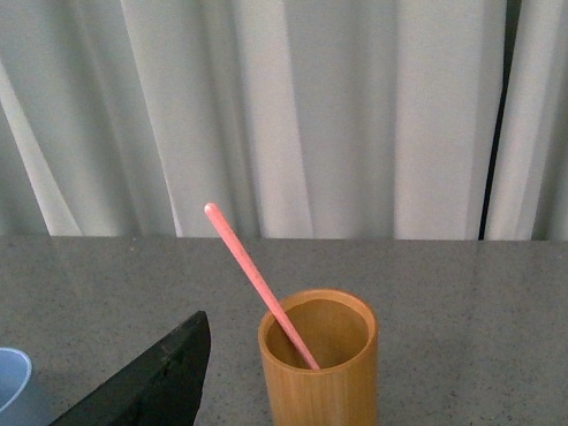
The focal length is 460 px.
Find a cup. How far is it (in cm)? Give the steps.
Position in the image: (324, 409)
Opposite edges: (266, 388), (376, 388)
Apparent size = 376 - 266 = 110 px
Actual size ~ 7.4 cm
Depth = focal length * actual size / apparent size = 460 * 7.4 / 110 = 30.9 cm
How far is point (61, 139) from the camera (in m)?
0.585
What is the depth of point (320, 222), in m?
0.639
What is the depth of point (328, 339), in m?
0.357
